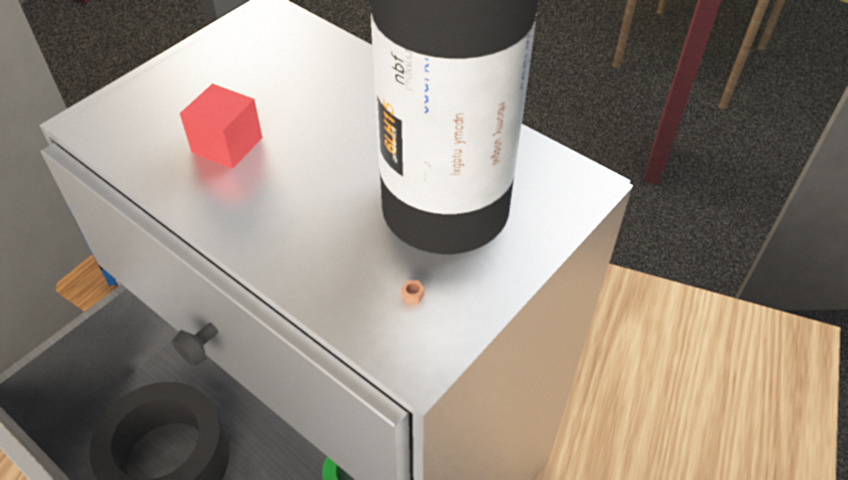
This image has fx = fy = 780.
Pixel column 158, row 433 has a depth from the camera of 74.5 centimetres.
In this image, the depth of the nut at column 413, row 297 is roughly 47.7 centimetres.
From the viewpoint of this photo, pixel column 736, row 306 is 103.9 centimetres away.
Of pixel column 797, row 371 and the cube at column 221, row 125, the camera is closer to the cube at column 221, row 125.
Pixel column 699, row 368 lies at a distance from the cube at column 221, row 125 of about 70.0 centimetres.
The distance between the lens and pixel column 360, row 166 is 55.9 centimetres.
